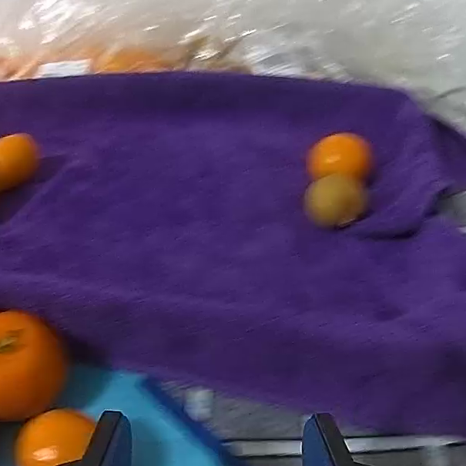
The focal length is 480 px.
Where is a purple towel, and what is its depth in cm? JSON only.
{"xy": [160, 236], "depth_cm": 23.2}
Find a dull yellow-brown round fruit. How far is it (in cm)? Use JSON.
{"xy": [336, 198], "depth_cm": 21.4}
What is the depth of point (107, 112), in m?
0.318
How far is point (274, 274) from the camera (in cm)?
20.8
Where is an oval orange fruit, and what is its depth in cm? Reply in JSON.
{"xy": [11, 362], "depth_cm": 15.6}
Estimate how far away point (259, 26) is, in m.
0.320
